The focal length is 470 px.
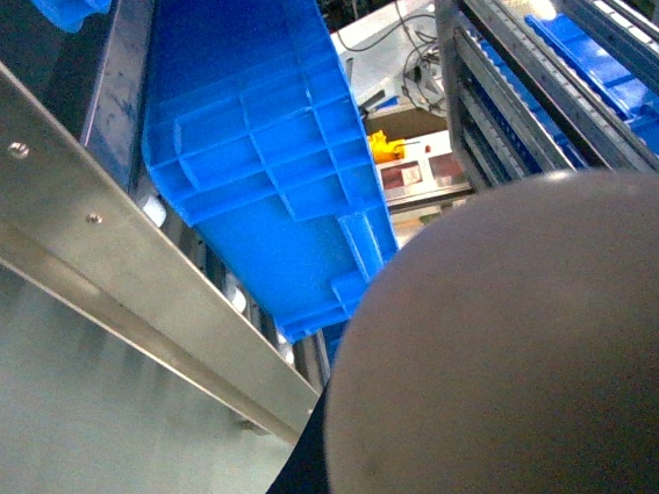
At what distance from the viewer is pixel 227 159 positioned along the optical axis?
0.35 metres

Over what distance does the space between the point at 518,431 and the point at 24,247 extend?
32.1 centimetres

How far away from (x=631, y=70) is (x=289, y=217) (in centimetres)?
47.9

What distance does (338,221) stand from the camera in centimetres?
38.7

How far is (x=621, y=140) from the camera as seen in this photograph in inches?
25.71

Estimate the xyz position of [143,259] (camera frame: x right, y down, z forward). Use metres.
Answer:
(-0.124, 0.008, 0.317)

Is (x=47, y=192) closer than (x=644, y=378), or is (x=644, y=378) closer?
(x=644, y=378)

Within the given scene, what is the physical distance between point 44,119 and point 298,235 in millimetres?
221

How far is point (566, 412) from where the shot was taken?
0.07 metres

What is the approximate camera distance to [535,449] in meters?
0.07

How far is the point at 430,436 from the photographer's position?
0.250 ft

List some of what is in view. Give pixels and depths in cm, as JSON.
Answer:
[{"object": "rail", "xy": [105, 266], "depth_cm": 31.8}]

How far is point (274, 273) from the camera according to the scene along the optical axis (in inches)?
17.73

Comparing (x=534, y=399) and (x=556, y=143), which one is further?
(x=556, y=143)

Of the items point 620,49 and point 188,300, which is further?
point 620,49

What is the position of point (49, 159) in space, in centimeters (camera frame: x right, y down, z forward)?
(-14.7, -4.6, 25.0)

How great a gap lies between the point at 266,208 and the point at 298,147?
65mm

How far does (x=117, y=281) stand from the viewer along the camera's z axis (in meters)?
0.33
